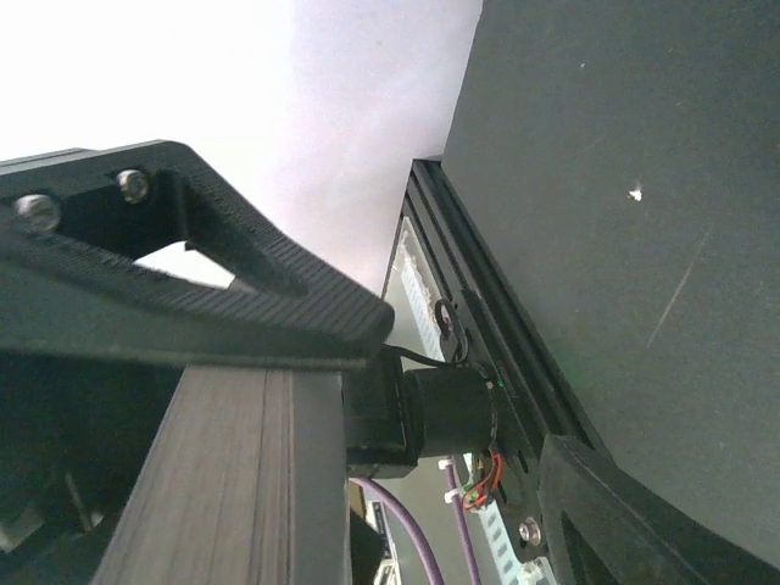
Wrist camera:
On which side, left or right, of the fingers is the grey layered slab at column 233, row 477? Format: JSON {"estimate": "left"}
